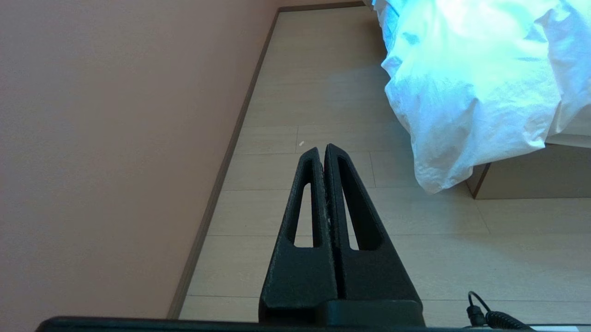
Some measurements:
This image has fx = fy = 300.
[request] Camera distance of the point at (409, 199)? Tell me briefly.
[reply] Close to 1.004 m.
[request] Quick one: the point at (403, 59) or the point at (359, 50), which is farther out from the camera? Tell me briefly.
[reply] That's the point at (359, 50).
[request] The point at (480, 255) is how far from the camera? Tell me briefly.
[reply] About 0.837 m from the camera.
